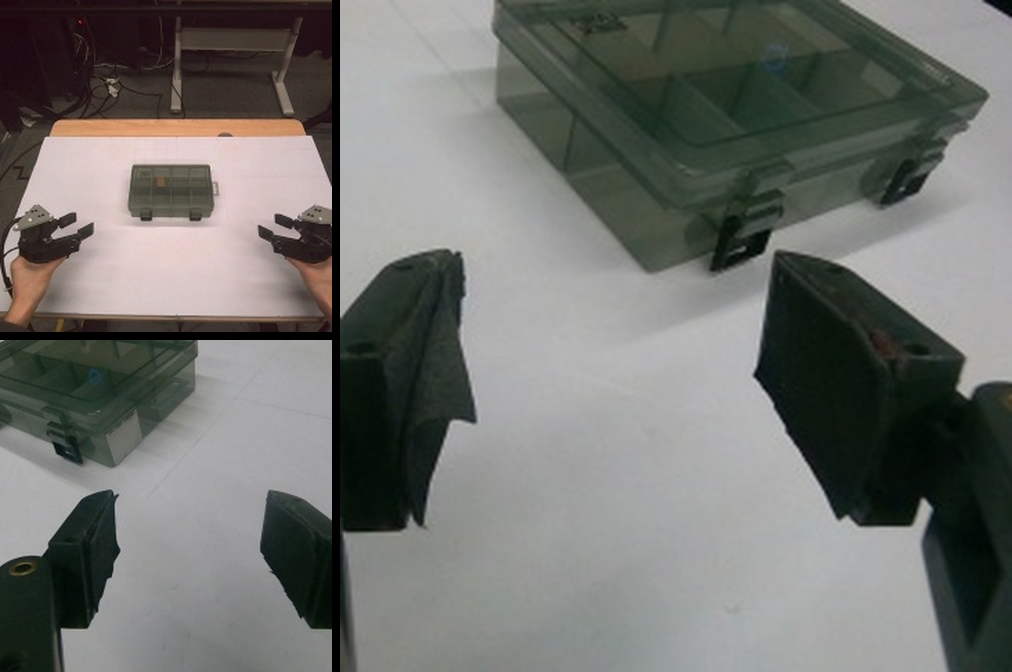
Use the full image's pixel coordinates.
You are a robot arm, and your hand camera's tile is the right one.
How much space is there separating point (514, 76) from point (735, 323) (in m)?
0.18

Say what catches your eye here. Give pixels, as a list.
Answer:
- box [730,119]

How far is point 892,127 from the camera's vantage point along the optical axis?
0.34 metres

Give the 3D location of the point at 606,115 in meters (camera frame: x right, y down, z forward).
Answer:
(-0.032, -0.100, 0.275)

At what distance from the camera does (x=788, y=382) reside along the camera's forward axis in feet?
0.36

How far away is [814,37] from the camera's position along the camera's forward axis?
408mm

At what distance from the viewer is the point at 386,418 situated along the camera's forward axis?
74 millimetres

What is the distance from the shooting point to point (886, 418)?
3.41 inches

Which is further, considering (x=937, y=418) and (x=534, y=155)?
(x=534, y=155)

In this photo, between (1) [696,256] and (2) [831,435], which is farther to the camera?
(1) [696,256]

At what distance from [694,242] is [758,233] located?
0.03 metres

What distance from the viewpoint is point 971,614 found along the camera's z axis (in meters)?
0.08

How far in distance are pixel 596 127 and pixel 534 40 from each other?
0.205ft

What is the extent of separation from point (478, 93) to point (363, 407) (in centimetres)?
30.6

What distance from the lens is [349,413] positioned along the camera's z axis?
0.239 feet

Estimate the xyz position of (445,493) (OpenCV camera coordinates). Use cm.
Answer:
(-7.8, 5.4, 19.7)

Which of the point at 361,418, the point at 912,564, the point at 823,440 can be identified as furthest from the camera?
the point at 912,564

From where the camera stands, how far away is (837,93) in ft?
1.35
